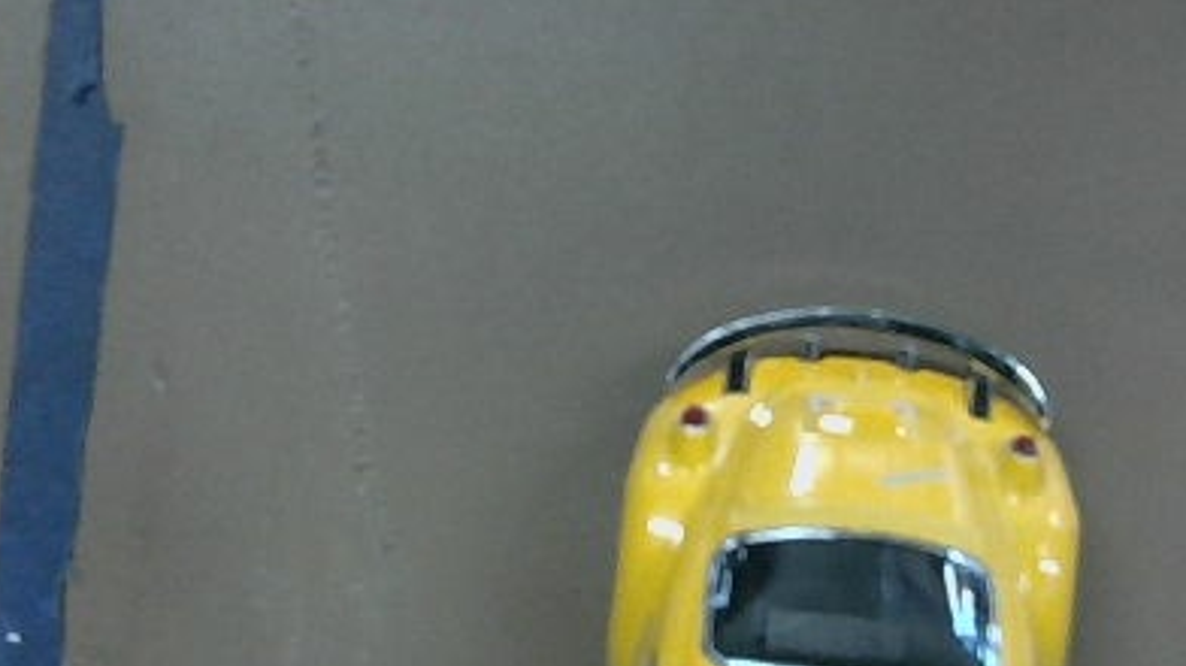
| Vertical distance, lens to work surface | 162 millimeters |
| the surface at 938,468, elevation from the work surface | 26 millimeters |
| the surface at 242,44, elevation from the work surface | 0 millimeters |
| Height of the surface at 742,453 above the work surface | 24 millimeters |
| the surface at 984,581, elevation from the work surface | 33 millimeters |
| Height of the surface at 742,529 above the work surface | 31 millimeters |
